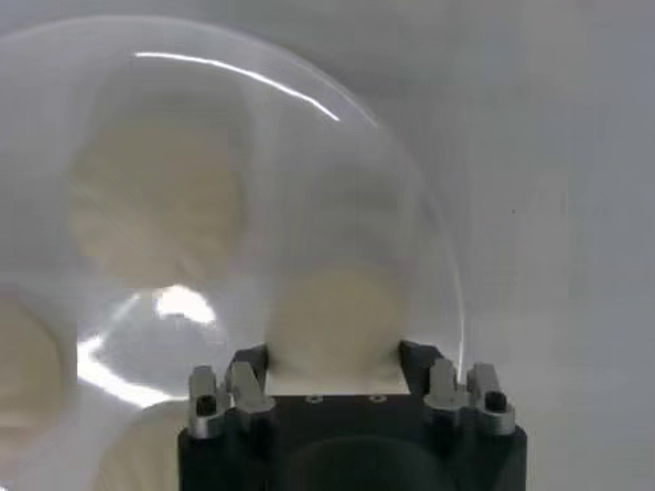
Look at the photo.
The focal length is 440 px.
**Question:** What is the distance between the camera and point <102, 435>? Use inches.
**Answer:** roughly 8.9 in

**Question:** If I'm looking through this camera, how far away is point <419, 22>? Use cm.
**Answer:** roughly 24.7 cm

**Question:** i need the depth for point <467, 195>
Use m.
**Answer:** roughly 0.259 m

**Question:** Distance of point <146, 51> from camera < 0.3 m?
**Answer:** yes

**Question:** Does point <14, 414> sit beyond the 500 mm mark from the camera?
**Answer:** no

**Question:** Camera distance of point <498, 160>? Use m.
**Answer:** roughly 0.262 m

